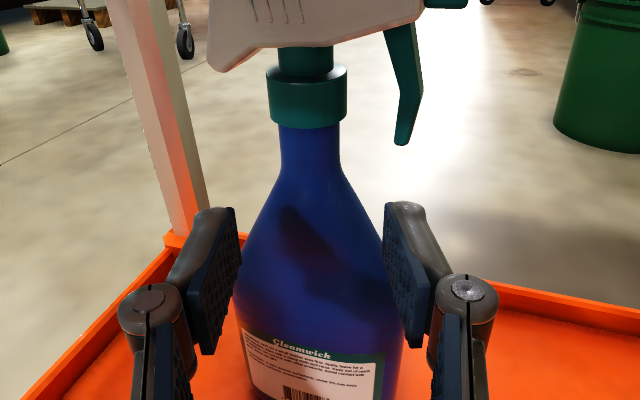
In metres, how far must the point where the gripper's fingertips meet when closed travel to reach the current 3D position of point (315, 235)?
0.049

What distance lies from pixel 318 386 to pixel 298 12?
200mm

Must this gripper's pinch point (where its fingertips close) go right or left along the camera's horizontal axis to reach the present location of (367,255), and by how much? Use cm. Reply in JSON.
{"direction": "right", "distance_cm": 2.6}

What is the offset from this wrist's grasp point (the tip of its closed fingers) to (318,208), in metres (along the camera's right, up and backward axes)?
(0.002, 0.014, -0.044)

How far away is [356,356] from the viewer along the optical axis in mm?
213

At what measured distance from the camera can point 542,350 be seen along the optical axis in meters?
0.308

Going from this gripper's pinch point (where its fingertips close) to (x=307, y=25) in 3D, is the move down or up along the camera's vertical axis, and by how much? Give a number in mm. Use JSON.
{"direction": "up", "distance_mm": 79}

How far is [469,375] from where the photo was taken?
79 mm

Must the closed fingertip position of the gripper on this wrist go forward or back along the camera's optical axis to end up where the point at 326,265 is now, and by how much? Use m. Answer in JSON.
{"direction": "forward", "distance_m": 0.057}

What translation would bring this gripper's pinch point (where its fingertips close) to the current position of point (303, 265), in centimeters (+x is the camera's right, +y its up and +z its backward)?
(-0.5, -1.4, -6.1)

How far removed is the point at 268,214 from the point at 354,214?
0.041m

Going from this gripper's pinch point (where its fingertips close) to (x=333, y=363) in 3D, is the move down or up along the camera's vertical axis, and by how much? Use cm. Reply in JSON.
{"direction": "down", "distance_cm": 7.2}

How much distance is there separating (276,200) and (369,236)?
49mm

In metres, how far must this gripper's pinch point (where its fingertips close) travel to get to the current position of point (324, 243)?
0.051

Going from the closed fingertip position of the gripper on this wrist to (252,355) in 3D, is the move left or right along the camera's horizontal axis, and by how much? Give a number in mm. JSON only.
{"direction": "left", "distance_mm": 39}

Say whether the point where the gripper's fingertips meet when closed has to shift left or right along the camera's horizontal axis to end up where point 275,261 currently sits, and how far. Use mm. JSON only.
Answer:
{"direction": "left", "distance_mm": 19}

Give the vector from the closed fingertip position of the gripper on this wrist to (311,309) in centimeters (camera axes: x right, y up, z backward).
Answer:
(-0.1, -3.8, -6.8)

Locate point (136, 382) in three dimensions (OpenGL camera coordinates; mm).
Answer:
(-40, -40, -88)

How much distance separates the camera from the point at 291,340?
0.719 ft

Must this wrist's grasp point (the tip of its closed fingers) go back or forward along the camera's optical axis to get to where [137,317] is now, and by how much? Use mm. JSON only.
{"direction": "back", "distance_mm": 41}
